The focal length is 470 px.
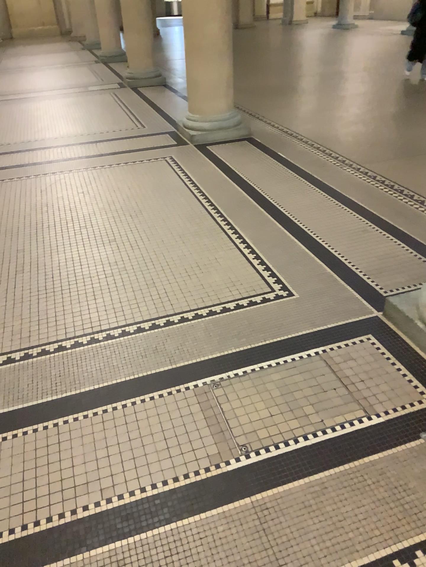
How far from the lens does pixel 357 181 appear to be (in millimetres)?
4090

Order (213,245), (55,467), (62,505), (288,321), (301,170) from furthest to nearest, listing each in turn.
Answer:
(301,170) → (213,245) → (288,321) → (55,467) → (62,505)

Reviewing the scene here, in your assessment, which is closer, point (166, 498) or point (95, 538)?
point (95, 538)

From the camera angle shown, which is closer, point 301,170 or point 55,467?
point 55,467

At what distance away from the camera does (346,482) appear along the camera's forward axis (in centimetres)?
163

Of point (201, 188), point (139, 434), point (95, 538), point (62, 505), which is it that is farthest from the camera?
point (201, 188)

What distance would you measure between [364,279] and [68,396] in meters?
1.72

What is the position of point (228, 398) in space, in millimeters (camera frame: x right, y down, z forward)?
(70, 518, 2002)

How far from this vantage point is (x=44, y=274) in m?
2.99

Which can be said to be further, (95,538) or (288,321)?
(288,321)

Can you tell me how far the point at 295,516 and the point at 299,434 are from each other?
0.34m

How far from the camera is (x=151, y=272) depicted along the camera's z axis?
2943 millimetres

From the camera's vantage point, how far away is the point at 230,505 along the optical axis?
1.58 meters

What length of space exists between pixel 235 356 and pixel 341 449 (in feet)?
2.16

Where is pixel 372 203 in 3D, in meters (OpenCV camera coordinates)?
(1.26, -0.58, 3.68)

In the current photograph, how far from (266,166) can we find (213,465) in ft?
11.1

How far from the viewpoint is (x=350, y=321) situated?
2.40 m

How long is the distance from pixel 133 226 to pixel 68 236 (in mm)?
474

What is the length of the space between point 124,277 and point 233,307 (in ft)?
2.50

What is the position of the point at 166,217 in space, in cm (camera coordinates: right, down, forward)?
(-35, -47, 364)

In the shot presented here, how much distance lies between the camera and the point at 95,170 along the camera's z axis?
4.67m

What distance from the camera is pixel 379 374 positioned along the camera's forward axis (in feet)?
6.77

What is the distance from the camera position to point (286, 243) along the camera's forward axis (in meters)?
3.18
